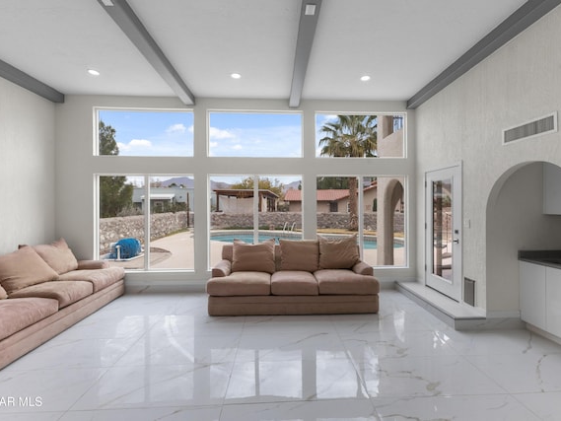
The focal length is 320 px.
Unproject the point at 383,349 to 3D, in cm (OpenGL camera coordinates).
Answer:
(103, -139, -320)

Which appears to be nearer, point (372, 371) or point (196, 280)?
point (372, 371)

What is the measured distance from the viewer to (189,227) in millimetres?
5744

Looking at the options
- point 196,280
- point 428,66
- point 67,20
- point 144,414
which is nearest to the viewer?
point 144,414

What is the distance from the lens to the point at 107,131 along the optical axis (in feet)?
18.8

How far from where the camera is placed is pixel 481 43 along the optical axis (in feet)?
11.7

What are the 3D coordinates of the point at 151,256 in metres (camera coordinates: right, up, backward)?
(-2.27, -0.82, -5.74)

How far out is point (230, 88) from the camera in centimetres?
517

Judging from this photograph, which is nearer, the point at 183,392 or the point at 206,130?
the point at 183,392

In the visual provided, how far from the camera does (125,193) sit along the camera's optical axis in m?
5.74

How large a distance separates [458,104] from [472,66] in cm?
48

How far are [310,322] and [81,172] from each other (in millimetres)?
4551

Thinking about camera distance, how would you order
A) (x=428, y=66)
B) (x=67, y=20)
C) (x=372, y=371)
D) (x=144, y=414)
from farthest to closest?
(x=428, y=66) > (x=67, y=20) > (x=372, y=371) > (x=144, y=414)

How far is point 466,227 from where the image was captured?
4.14 meters

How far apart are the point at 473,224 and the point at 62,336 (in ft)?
16.5

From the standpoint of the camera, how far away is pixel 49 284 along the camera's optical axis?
13.3ft

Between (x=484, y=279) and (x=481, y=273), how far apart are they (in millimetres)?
88

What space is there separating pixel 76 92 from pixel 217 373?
511cm

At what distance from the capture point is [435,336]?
350cm

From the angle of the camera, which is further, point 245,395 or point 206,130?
point 206,130

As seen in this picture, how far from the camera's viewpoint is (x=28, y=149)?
16.0 ft

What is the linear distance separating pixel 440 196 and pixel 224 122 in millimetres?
3834

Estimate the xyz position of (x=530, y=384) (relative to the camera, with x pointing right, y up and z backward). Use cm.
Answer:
(200, -139, -252)
